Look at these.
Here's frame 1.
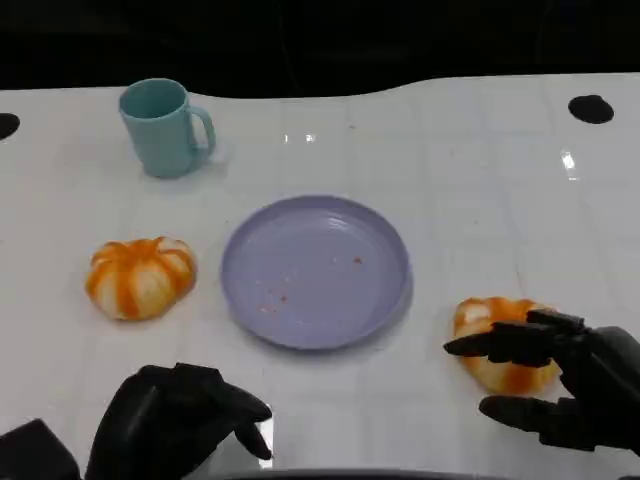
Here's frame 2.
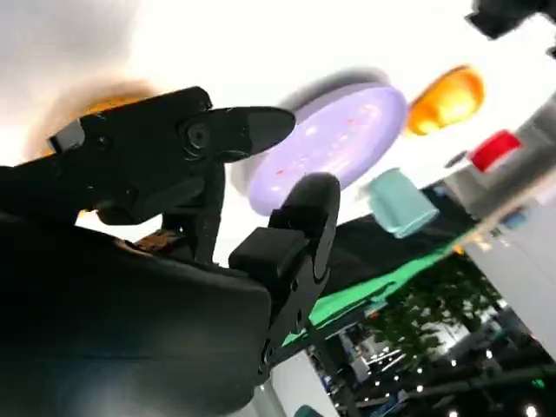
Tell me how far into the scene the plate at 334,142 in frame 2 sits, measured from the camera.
15.0 inches
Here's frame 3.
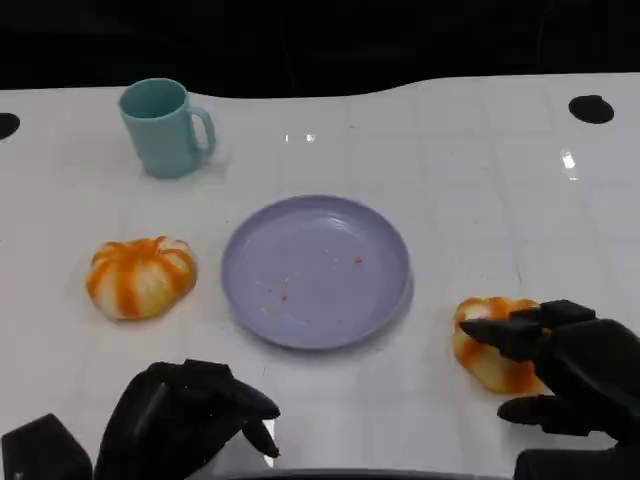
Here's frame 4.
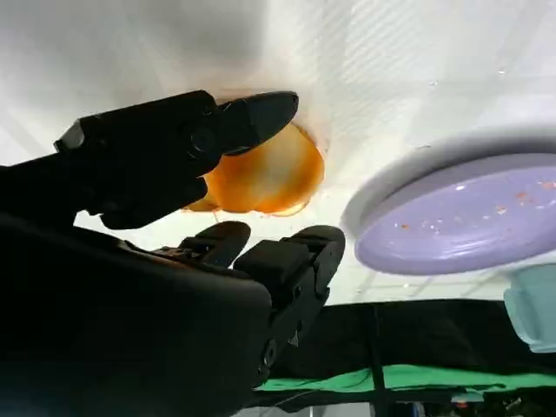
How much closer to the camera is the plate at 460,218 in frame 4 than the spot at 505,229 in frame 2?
80.0 inches
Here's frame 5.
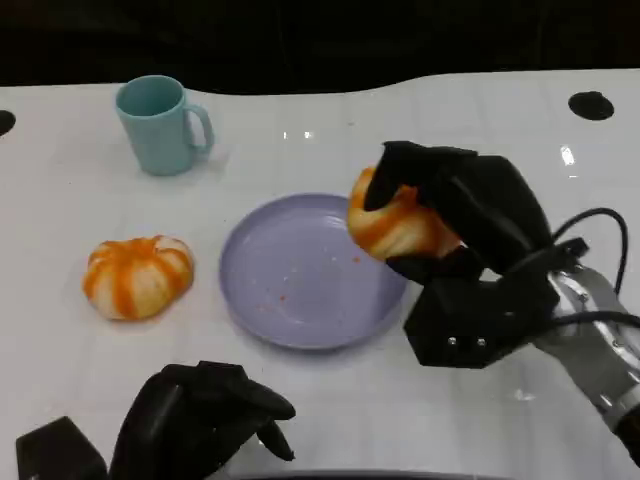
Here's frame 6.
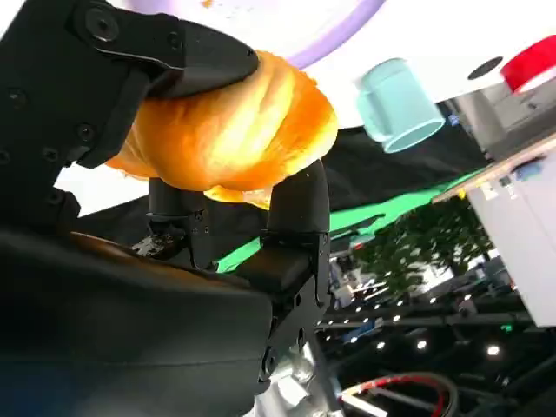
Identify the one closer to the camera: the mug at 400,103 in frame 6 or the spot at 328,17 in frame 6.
The spot at 328,17 in frame 6
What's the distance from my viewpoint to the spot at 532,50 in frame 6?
21.7 inches
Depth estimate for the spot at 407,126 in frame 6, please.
15.5 inches
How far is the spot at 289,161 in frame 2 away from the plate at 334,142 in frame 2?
2.3 inches
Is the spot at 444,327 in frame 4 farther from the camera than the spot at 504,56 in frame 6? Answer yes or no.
Yes
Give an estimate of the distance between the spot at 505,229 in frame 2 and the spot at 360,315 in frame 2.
56.1 inches
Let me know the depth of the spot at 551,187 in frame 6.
78.8 inches
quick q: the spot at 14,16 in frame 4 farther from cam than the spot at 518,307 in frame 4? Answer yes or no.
No
